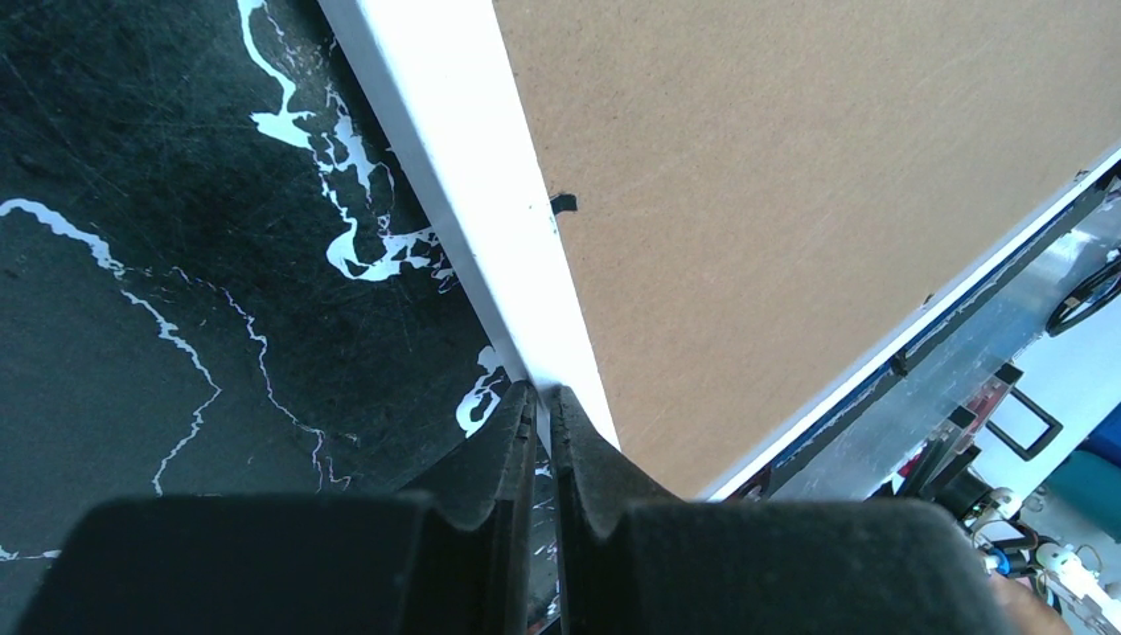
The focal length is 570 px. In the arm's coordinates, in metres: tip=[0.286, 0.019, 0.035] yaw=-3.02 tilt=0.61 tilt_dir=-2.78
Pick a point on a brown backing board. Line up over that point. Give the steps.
Brown backing board: at (804, 148)
Spot straight below the gripper: (499, 343)
Error right in the image ≈ 0.087 m
Error up in the image ≈ 0.044 m
Image right, in the arm's axes = (cos(yaw), sin(yaw)) = (cos(-3.02), sin(-3.02)) = (-0.993, -0.121)
Image up, in the arm's axes = (-sin(yaw), cos(yaw)) = (0.121, -0.993)
Move = error right × image right + error up × image up = 0.087 × (-0.993, -0.121) + 0.044 × (0.121, -0.993) = (-0.081, -0.054) m
Target = tip + move = (0.286, 0.019) + (-0.081, -0.054) = (0.205, -0.035) m
Length of the move = √((-0.081)² + (-0.054)²) = 0.097 m
Lined up before moving (within 0.02 m)? 0.097 ≥ 0.02, so no
